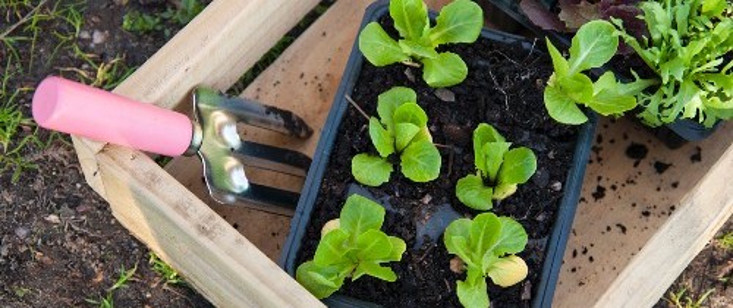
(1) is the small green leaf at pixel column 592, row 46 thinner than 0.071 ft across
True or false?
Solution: false
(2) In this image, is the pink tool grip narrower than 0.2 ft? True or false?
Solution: true
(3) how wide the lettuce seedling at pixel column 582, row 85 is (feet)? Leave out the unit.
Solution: 0.2
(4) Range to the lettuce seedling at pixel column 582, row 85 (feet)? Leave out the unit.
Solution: 4.0
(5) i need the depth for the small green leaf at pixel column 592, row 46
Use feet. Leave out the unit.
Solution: 4.0
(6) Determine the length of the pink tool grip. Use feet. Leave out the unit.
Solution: 0.4
